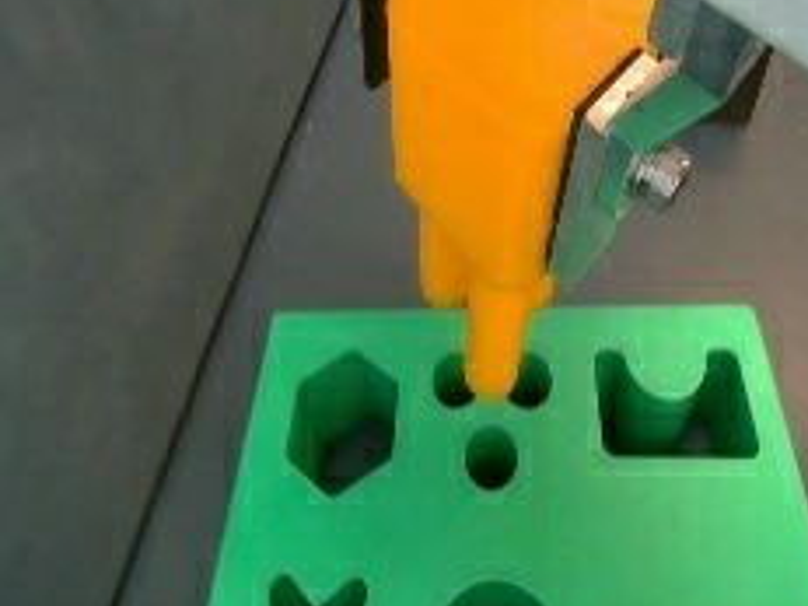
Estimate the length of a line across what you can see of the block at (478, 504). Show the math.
True size ≈ 22.9 cm
Opposite edges: (232, 504), (806, 504)
Apparent size = 806 − 232 = 574 px
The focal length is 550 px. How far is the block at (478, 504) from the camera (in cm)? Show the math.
Depth = focal length × true size / apparent size = 550 × 22.9 / 574 = 21.9 cm
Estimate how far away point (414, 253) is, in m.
0.351
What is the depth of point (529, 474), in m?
0.223
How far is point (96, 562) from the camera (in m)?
0.262
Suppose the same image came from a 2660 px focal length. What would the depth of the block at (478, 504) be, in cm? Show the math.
Depth = focal length × true size / apparent size = 2660 × 22.9 / 574 = 106.1 cm
